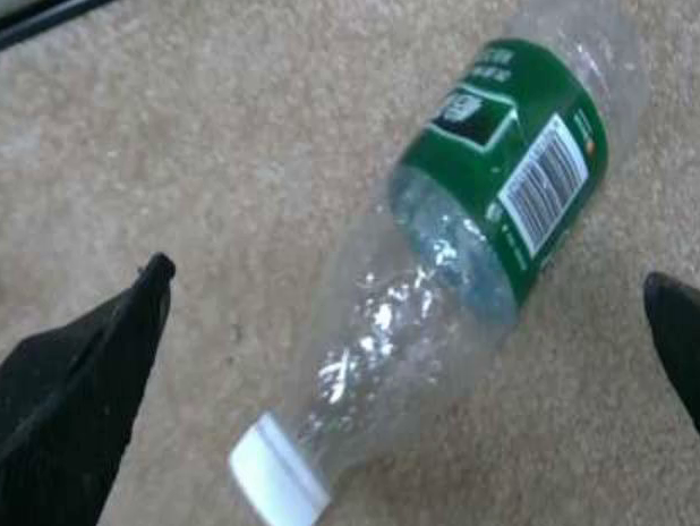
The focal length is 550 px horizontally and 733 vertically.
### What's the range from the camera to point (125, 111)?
0.289 m.

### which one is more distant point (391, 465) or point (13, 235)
Point (13, 235).

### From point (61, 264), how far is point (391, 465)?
0.172 m.

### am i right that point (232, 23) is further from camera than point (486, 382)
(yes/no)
Yes.

